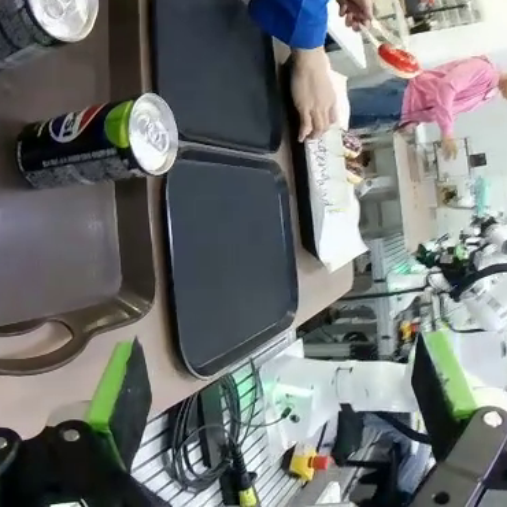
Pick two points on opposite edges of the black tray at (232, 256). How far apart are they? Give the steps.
Physical size ≈ 27.1 cm
Edges: (224, 153), (238, 361)
Apparent size = √((238 − 224)² + (361 − 153)²) = 208 px
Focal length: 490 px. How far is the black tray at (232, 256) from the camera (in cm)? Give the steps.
Distance from the camera = focal length × physical size / apparent size = 490 × 27.1 / 208 = 63.8 cm
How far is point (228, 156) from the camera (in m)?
0.654
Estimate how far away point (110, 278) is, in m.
0.418
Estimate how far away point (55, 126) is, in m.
0.312
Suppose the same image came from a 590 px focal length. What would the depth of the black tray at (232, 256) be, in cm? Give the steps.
Distance from the camera = focal length × physical size / apparent size = 590 × 27.1 / 208 = 76.9 cm
